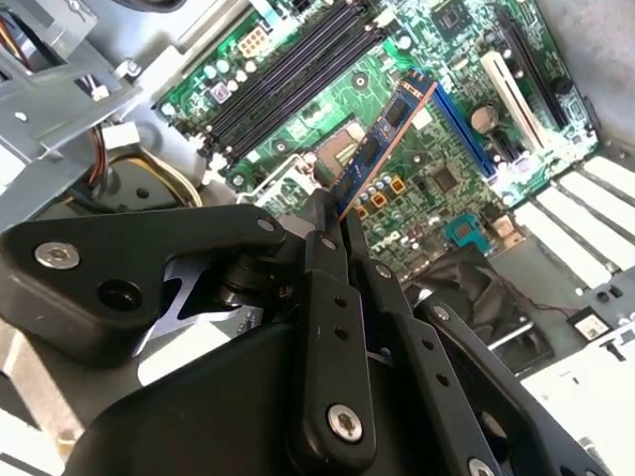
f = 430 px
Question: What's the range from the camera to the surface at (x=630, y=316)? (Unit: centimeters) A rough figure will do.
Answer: 23 cm

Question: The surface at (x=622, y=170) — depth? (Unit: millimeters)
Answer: 311 mm

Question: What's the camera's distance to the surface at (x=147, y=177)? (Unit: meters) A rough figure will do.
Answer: 0.34 m

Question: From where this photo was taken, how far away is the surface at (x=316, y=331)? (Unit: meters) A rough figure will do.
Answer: 0.08 m

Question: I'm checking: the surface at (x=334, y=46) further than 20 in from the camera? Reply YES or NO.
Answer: NO

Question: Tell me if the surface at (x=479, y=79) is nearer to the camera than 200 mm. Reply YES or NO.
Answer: NO

